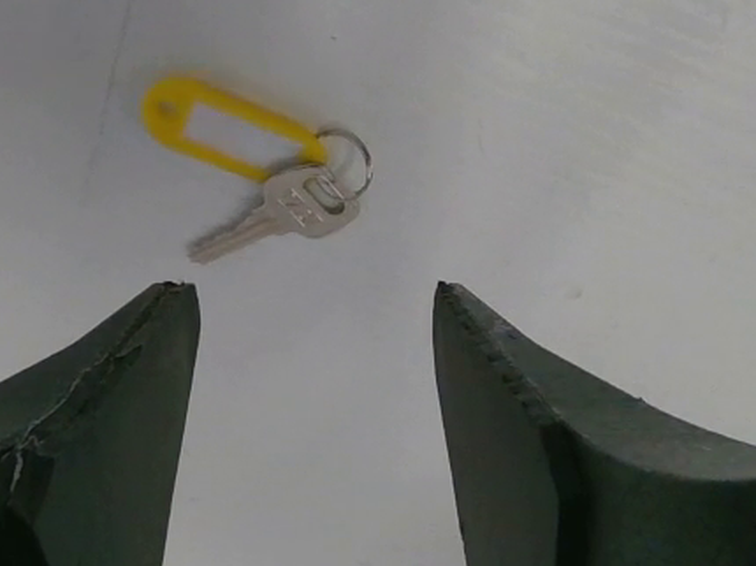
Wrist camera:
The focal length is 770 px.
- If the silver key @ column 306, row 208 is to end up where the yellow tag @ column 176, row 94 is now, must it go left or right in the camera view?
= left
- Does a tool sliding straight from the silver key @ column 306, row 208 to the yellow tag @ column 176, row 94 move toward the image's left edge?
= yes
